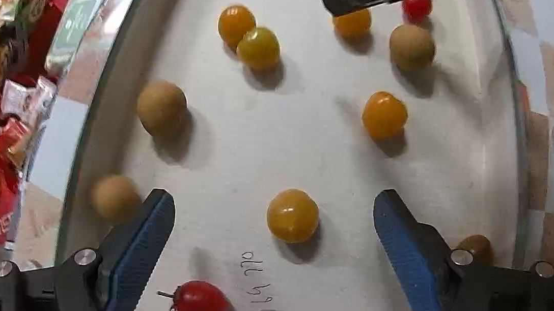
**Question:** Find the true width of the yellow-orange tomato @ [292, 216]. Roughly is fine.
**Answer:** 2 centimeters

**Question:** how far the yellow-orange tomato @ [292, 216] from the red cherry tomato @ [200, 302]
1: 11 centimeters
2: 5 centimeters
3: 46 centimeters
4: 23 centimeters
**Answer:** 2

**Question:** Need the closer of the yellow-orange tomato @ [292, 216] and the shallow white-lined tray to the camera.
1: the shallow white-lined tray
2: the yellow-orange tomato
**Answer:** 2

